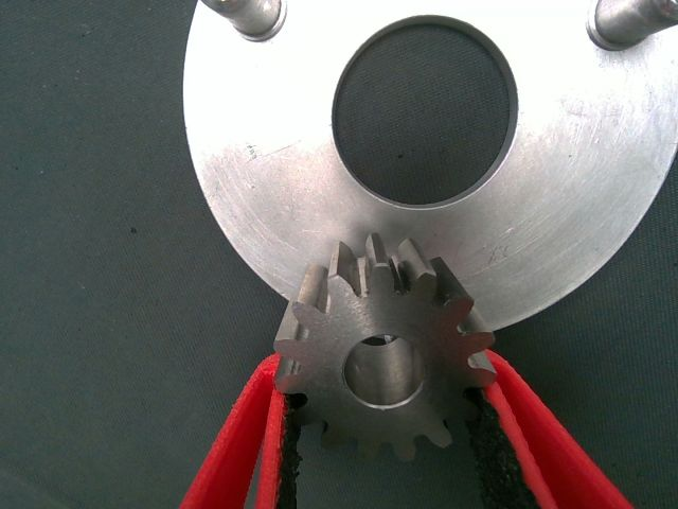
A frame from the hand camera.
(1) Locate a small toothed metal gear and estimate the distance from the camera (centimeters).
Solution: <386, 355>, 8.9 cm
(2) Find the distance between the point at <436, 360> and the camera.
Solution: 7.4 cm
